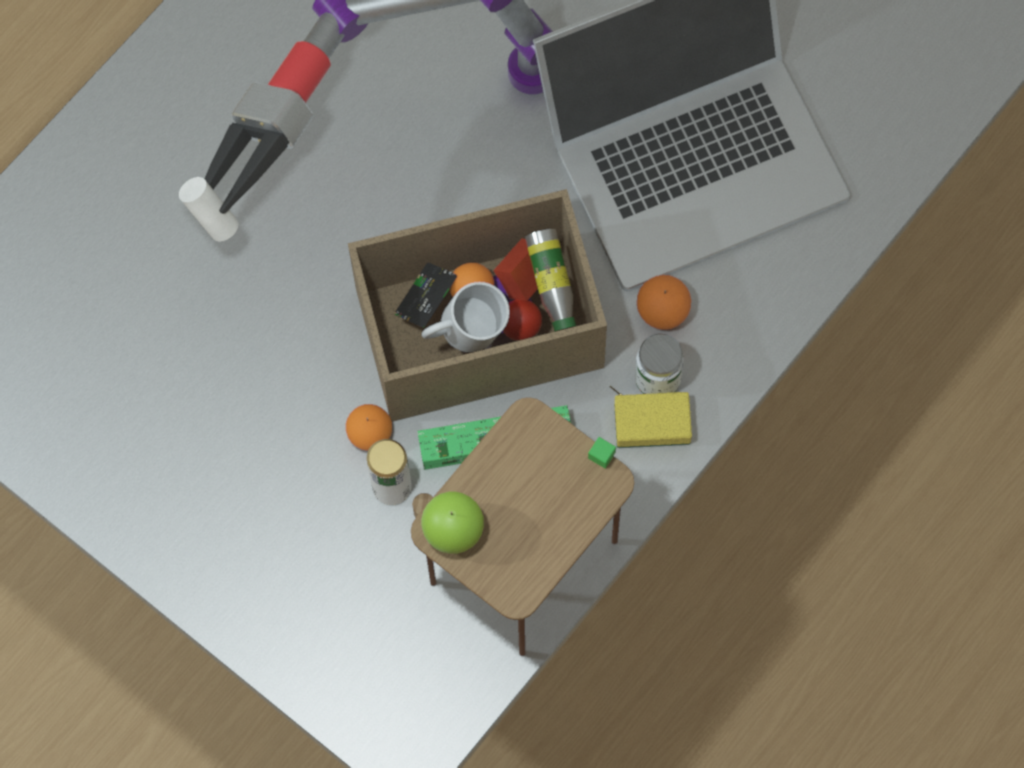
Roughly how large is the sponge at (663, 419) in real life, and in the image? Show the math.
Real span ~ 10.1 cm
Opposite edges: (615, 421), (690, 418)
Span in the image = sqrt((690 - 615)**2 + (421 - 418)**2) = 75 px
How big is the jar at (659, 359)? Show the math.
Real span ~ 8.1 cm
Opposite edges: (659, 334), (659, 392)
Span in the image = 392 - 334 = 58 px
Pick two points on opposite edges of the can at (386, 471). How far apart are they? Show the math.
Real span ~ 5.2 cm
Opposite edges: (369, 475), (408, 468)
Span in the image = sqrt((408 - 369)**2 + (475 - 468)**2) = 40 px
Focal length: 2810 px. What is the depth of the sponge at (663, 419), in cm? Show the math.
Depth = focal length * real span / span in the image = 2810 * 10.1 / 75 = 378.4 cm
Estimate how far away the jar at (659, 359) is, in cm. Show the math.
Depth = focal length * real span / span in the image = 2810 * 8.1 / 58 = 392.4 cm
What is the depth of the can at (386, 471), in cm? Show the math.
Depth = focal length * real span / span in the image = 2810 * 5.2 / 40 = 365.3 cm
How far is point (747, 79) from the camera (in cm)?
395.3
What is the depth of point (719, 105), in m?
3.94
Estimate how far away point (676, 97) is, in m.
3.94
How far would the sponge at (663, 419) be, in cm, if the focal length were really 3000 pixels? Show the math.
Depth = focal length * real span / span in the image = 3000 * 10.1 / 75 = 404.0 cm
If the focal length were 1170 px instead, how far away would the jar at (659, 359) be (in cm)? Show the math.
Depth = focal length * real span / span in the image = 1170 * 8.1 / 58 = 163.4 cm
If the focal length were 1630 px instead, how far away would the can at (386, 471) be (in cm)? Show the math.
Depth = focal length * real span / span in the image = 1630 * 5.2 / 40 = 211.9 cm
